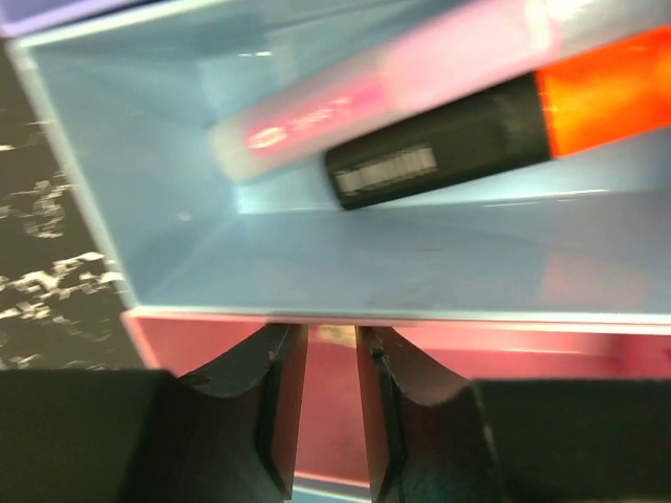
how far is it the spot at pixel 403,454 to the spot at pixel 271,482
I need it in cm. ~2.7cm
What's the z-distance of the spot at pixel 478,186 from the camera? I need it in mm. ~145mm
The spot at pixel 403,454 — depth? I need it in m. ~0.065m
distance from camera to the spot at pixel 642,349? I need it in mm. ~148mm
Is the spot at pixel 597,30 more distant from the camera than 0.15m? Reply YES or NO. NO
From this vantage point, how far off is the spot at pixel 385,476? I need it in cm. ~7.9cm
